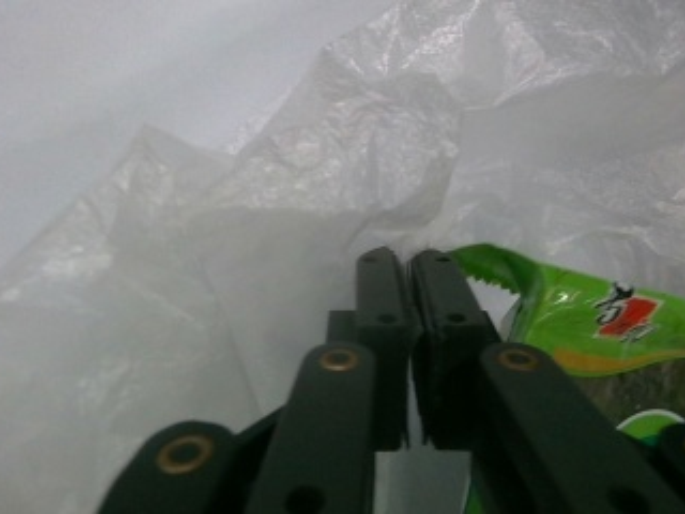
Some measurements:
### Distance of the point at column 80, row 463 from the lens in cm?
10.0 centimeters

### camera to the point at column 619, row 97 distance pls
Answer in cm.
22.2 centimeters

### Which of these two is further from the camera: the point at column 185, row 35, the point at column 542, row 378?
the point at column 185, row 35

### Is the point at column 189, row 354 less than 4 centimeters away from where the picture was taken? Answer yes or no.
no

